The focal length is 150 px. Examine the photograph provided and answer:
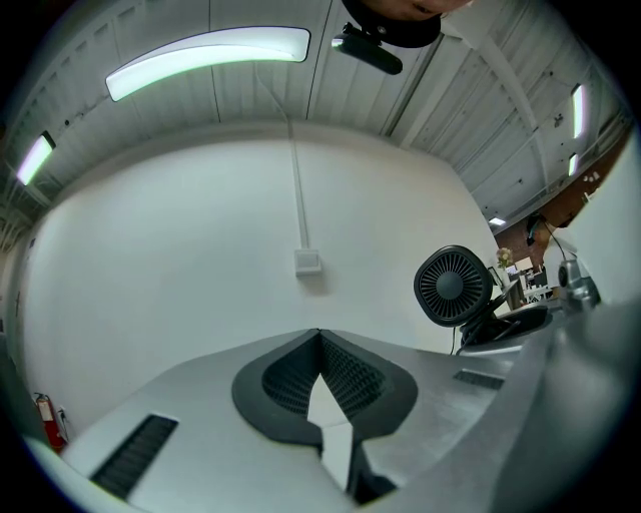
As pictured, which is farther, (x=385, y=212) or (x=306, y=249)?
(x=385, y=212)

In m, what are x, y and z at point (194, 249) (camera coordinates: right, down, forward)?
(-0.461, -0.023, 0.460)

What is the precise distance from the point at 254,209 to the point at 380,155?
0.99 m

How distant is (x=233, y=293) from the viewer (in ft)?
1.45

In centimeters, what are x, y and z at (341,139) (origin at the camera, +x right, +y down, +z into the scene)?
(14.8, -85.4, 94.2)

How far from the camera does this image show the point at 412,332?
51.8cm

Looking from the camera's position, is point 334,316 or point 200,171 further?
point 200,171

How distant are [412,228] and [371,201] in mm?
265

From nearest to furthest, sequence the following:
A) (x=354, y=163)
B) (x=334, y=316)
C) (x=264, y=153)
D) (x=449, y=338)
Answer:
1. (x=334, y=316)
2. (x=449, y=338)
3. (x=264, y=153)
4. (x=354, y=163)

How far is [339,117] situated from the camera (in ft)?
3.38

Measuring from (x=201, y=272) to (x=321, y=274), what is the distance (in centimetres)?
41.9

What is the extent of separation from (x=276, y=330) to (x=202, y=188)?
69.1cm

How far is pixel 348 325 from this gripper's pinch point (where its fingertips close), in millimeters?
422

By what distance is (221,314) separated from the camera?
1.344ft

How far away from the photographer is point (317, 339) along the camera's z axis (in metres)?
0.10

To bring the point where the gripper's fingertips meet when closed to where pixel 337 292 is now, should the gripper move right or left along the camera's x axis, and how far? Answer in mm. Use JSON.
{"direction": "right", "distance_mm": 49}

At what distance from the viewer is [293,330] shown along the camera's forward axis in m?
0.44

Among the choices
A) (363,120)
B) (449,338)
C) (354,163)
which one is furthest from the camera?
(363,120)

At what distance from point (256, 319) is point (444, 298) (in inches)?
18.53

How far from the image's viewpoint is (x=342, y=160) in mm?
826

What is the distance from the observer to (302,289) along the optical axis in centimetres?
49.6

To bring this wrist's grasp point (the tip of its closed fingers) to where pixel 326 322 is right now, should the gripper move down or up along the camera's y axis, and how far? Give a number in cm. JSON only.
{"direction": "down", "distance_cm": 16.3}

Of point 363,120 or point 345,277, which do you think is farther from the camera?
point 363,120

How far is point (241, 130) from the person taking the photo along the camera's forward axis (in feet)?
2.58

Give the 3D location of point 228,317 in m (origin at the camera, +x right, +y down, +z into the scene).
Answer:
(-0.287, 0.190, 0.412)

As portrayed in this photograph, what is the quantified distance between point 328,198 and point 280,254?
0.35 metres

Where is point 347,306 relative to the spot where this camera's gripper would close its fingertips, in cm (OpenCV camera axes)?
(8.3, 12.0, 39.6)
